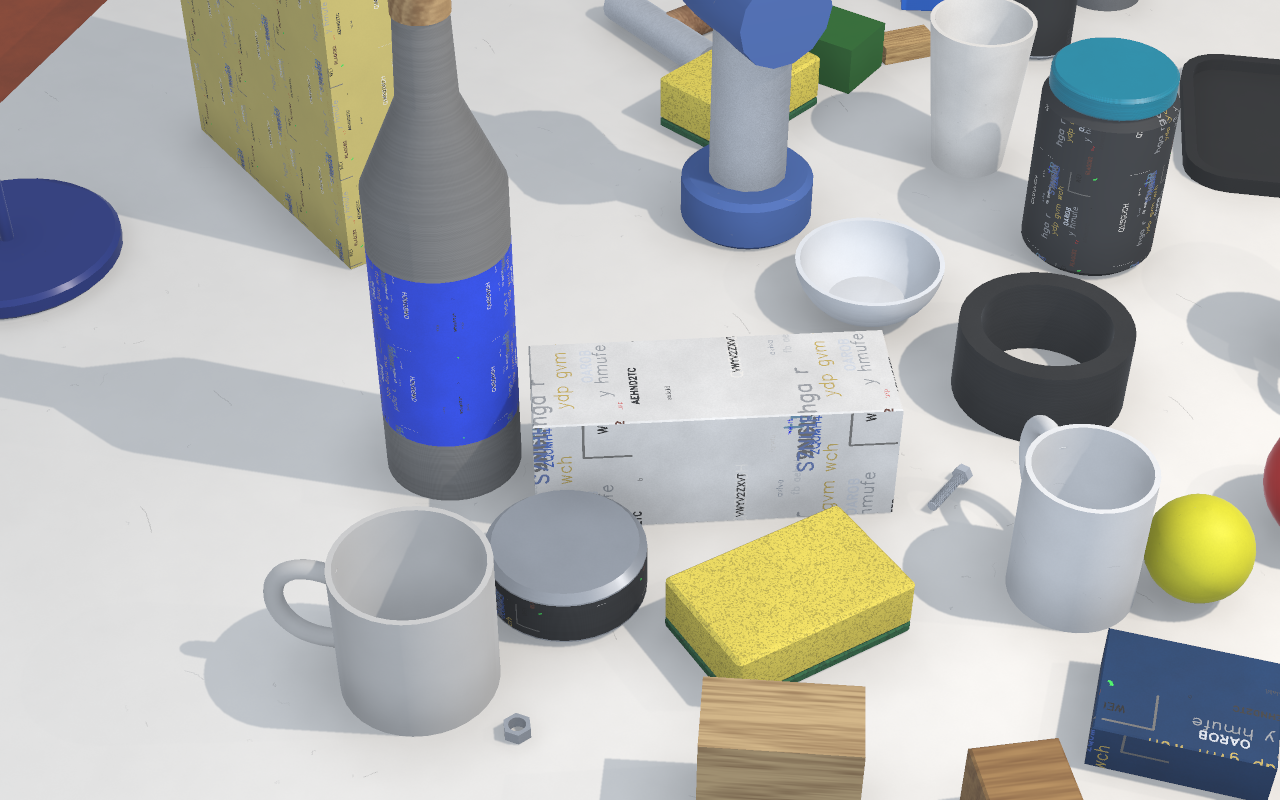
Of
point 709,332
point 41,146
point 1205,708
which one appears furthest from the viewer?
point 41,146

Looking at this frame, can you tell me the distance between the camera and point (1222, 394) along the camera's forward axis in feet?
3.90

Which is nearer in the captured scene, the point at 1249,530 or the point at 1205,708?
the point at 1205,708

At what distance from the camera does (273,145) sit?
51.40 inches

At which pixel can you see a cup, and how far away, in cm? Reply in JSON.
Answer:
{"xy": [976, 81], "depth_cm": 130.5}

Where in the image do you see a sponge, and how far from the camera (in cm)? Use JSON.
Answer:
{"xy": [790, 601], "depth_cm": 101.1}

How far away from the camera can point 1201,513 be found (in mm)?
1029

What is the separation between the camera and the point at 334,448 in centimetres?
115.1

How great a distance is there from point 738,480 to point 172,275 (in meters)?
0.41

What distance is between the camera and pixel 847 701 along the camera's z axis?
0.92 meters

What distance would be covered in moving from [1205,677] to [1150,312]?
1.080 ft

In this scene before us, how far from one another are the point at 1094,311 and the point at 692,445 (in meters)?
0.28

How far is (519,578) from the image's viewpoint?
1.02 m

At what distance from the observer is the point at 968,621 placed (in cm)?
104.8

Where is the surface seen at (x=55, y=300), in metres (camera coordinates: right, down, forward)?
(-0.360, -0.061, 1.245)

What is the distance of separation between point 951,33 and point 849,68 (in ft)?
0.34

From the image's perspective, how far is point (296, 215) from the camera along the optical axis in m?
1.32

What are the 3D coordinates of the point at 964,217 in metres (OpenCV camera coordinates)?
(0.213, -0.120, 1.326)

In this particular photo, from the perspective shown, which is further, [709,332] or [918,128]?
[918,128]
